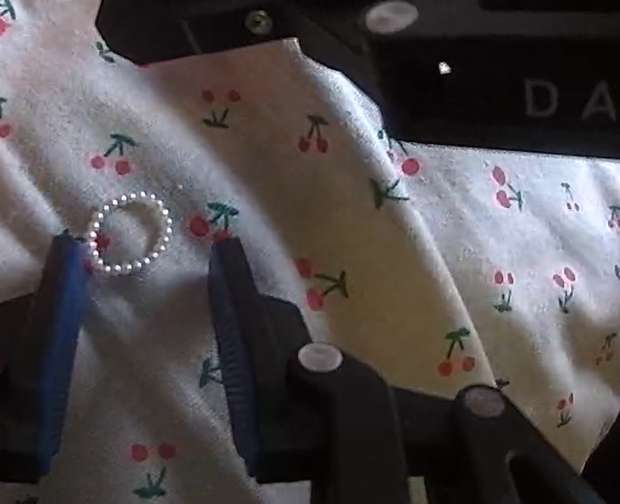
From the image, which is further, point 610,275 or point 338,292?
point 610,275

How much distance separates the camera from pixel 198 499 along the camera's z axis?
4.41 inches

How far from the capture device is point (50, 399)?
7.4 cm

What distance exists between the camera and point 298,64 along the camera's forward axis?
141 mm

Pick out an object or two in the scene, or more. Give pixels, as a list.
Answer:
- small pearl ring (129, 237)

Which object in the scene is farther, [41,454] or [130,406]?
[130,406]

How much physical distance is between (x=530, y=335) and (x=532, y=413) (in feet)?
0.081

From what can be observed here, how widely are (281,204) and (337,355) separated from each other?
6.7 centimetres

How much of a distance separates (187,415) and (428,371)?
0.201ft

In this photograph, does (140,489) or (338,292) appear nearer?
(140,489)

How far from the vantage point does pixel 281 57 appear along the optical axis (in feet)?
0.467

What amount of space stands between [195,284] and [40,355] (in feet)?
0.164

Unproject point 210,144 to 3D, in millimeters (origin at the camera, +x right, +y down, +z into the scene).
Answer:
(-25, -28, 139)

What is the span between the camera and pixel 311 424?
0.073 meters

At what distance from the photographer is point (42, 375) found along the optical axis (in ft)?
0.245

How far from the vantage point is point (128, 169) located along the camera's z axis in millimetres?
127

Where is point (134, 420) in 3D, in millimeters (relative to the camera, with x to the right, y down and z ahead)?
(-34, 37, 110)

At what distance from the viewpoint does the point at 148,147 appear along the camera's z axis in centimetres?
13.1
